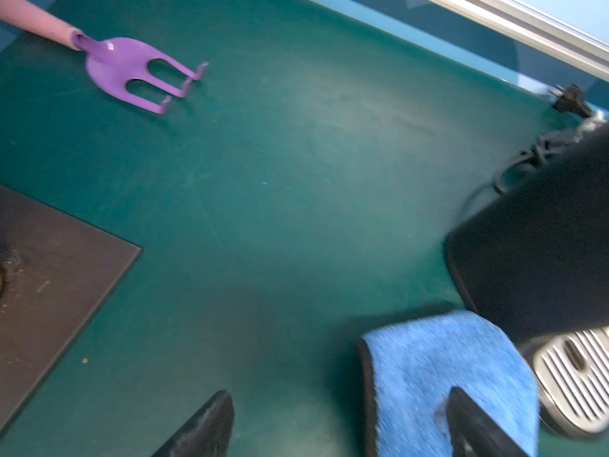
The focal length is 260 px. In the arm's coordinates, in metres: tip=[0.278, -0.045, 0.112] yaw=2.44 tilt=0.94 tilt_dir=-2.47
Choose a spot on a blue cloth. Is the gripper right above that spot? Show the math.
Blue cloth: at (443, 368)
Where the gripper would land: (303, 371)
Error right in the picture ≈ 0.087 m
Error up in the picture ≈ 0.001 m
Picture right, in the arm's axes = (cos(yaw), sin(yaw)) = (cos(2.44), sin(2.44)) = (-0.764, 0.645)
Picture up, in the arm's axes = (-sin(yaw), cos(yaw)) = (-0.645, -0.764)
Move = error right × picture right + error up × picture up = 0.087 × (-0.764, 0.645) + 0.001 × (-0.645, -0.764) = (-0.067, 0.055) m
Goal = tip + move = (0.278, -0.045) + (-0.067, 0.055) = (0.211, 0.010) m
Length of the move = √((-0.067)² + 0.055²) = 0.087 m
Lined up (within 0.02 m)? 0.087 ≥ 0.02, so no
